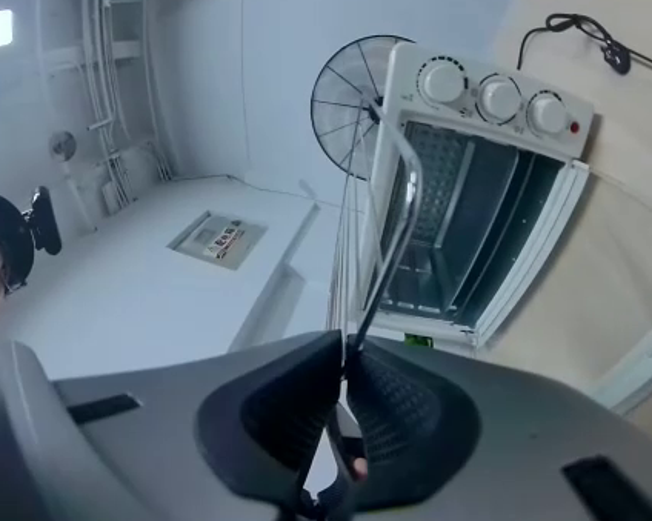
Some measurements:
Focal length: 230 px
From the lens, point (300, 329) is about 126 centimeters away.
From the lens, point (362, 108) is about 101 centimeters away.
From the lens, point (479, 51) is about 86 centimeters away.
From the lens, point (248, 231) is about 161 centimeters away.
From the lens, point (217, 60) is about 128 centimeters away.
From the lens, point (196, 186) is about 196 centimeters away.
